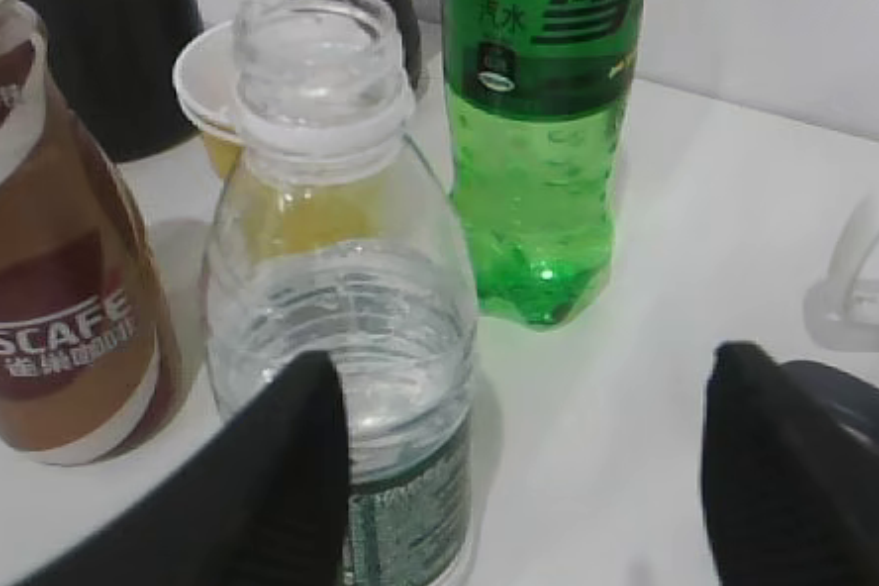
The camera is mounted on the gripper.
claw tip to the cup at <107, 10> distance ... 31.0 cm
